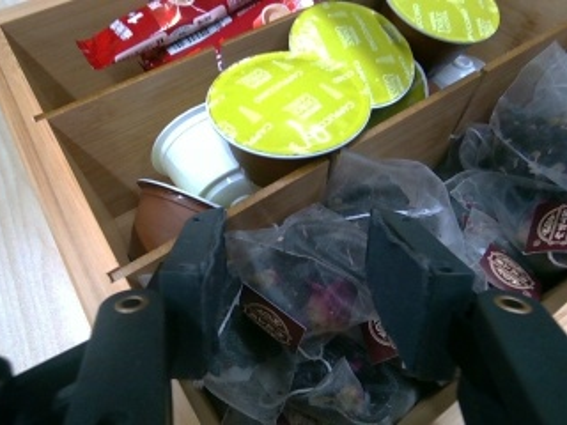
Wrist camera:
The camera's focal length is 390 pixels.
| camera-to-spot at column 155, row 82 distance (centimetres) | 14.1 |
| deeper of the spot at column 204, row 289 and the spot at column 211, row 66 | spot at column 211, row 66 |
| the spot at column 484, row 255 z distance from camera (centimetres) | 13.5 |
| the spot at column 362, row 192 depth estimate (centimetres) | 12.6 |
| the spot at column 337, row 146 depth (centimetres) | 11.3 |
